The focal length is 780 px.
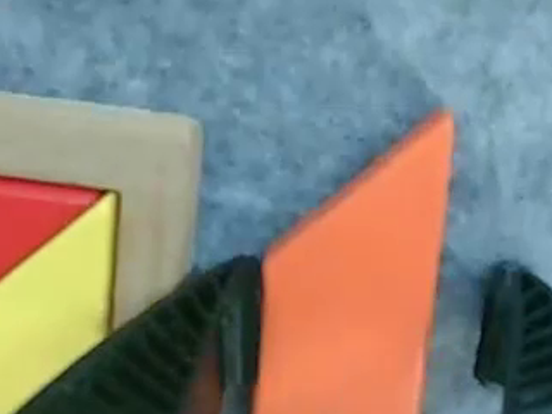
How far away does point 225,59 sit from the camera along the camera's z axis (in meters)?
0.11

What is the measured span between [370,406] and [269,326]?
0.02m

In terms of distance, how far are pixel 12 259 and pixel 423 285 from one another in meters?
0.06

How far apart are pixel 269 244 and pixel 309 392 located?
0.02 metres

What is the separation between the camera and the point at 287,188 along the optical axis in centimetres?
11.8

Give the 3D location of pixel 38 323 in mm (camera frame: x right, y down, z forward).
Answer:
(-34, 17, 117)

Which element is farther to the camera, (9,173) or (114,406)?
(9,173)

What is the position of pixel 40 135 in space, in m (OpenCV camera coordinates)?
(-0.034, -0.010, 0.112)

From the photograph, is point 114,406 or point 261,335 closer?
point 114,406

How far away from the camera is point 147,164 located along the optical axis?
11.2cm

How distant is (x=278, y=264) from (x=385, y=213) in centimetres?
1.8

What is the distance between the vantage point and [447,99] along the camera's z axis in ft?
0.37

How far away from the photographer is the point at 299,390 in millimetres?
122

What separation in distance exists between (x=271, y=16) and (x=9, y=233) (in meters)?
0.05

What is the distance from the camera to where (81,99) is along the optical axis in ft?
0.38

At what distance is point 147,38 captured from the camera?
0.11m

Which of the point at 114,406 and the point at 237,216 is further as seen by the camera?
the point at 237,216

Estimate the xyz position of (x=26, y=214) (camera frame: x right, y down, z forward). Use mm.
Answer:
(-35, 1, 113)

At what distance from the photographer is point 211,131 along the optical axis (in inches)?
4.60

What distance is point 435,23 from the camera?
0.358 ft
